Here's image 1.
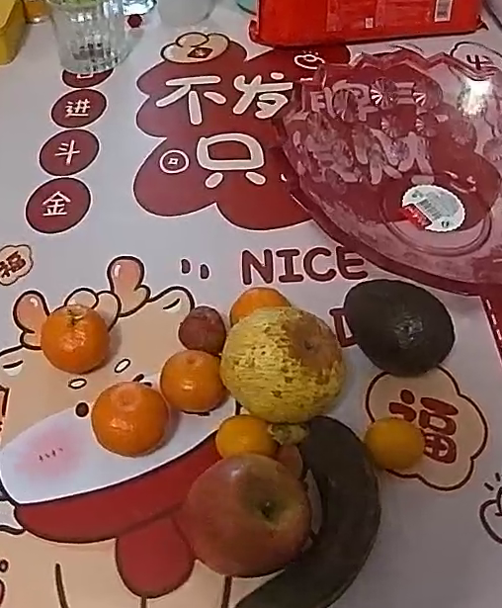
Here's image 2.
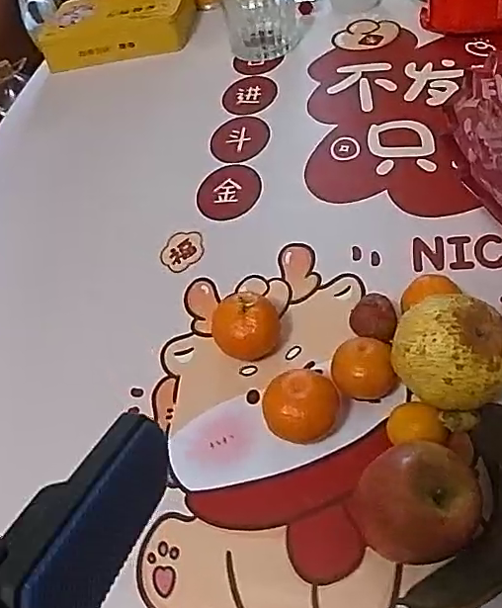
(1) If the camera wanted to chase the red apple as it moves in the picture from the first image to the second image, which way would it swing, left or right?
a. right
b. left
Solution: a. right
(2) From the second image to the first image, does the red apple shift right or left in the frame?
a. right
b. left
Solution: b. left
